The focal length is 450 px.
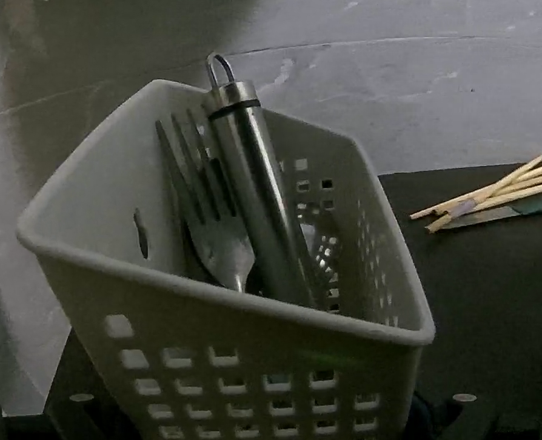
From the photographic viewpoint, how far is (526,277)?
29.1 centimetres

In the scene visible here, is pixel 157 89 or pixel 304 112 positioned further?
pixel 304 112

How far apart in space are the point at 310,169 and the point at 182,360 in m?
0.11

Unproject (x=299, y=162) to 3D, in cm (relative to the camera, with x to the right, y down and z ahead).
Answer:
(1.2, -2.4, 18.5)

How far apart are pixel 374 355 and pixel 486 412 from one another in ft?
0.10

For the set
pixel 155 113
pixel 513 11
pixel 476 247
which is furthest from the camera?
pixel 513 11

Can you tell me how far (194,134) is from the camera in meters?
0.17

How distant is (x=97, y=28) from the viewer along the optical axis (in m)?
0.36

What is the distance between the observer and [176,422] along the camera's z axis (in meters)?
0.10

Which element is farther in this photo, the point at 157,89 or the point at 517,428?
the point at 157,89

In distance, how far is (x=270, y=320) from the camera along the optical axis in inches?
3.35

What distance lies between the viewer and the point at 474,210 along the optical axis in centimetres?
36.8

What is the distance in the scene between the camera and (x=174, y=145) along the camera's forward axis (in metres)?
0.17

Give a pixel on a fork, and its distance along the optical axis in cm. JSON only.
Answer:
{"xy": [208, 227], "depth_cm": 17.5}

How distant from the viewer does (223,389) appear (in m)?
0.10

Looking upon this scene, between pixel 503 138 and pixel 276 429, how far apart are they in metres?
0.44

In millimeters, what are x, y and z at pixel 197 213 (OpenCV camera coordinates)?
(-28, -3, 175)

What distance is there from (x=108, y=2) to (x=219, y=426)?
1.231ft

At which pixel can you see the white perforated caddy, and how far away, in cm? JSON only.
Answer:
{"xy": [245, 336], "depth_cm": 8.7}
